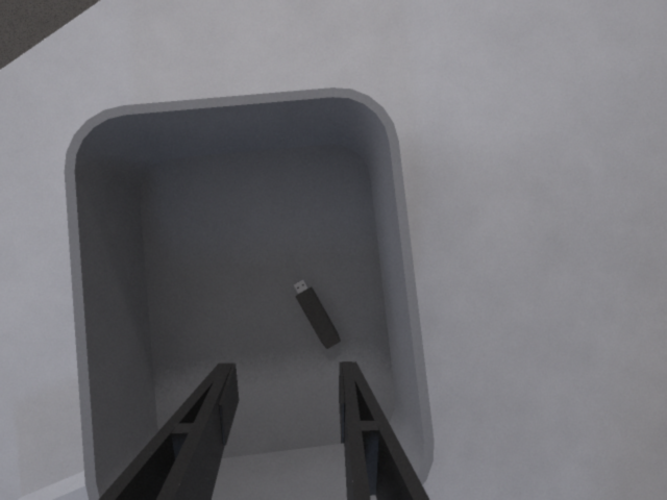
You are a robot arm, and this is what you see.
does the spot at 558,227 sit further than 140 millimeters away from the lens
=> yes
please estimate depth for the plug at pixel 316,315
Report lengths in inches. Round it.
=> 11 inches
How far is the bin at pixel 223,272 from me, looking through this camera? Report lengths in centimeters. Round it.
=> 27 centimeters
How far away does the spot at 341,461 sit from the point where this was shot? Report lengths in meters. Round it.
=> 0.24 meters
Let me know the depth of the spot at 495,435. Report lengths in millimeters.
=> 275 millimeters
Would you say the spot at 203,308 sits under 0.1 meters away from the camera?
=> no
